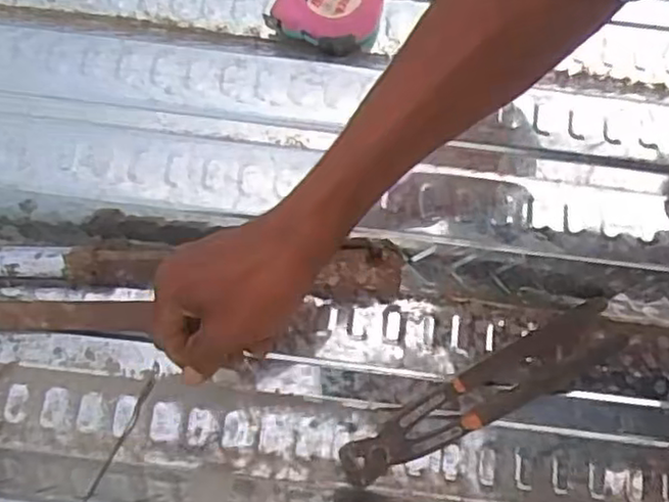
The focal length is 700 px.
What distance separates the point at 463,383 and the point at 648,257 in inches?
6.31

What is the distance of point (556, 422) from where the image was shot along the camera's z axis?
507 mm

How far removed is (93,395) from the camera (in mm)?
520

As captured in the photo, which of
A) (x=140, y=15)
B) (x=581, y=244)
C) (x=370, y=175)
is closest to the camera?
(x=370, y=175)

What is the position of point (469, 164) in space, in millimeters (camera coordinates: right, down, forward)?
(100, -64, 508)

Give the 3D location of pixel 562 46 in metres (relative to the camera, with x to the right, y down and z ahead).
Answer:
(0.120, -0.107, 0.356)

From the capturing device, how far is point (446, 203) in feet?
1.656

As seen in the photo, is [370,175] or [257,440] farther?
[257,440]

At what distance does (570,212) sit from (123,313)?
1.102 feet

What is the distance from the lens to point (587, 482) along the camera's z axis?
1.644ft

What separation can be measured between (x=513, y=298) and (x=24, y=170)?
372mm

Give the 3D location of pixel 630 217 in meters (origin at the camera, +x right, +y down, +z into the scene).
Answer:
(0.215, -0.025, 0.498)

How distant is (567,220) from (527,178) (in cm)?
4.2

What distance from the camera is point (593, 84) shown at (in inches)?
22.41

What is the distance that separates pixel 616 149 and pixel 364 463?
11.52 inches

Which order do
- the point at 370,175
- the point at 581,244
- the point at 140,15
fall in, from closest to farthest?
the point at 370,175, the point at 581,244, the point at 140,15

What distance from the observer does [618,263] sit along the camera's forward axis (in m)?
0.495

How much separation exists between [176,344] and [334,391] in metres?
0.138

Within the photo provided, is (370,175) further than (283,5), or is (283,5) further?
(283,5)

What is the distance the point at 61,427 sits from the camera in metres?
0.516

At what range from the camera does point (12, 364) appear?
0.525 meters

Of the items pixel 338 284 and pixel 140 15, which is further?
pixel 140 15

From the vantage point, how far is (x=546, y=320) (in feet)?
1.719
